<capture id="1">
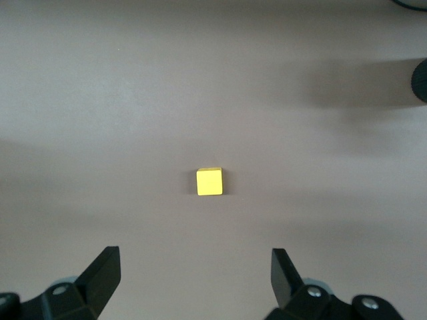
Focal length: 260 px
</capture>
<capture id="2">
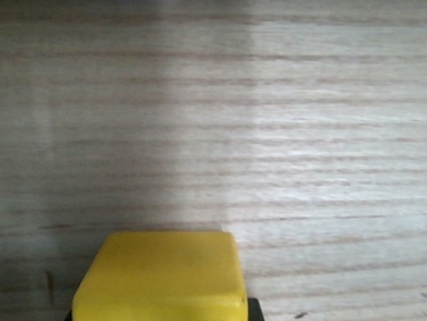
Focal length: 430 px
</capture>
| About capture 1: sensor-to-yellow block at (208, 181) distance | 519 mm |
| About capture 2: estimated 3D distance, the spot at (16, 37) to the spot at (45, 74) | 16 mm |
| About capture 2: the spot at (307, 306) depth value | 182 mm |
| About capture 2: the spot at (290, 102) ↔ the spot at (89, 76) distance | 77 mm |
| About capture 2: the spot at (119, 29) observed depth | 155 mm |
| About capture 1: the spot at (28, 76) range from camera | 567 mm |
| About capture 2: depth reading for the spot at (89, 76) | 157 mm |
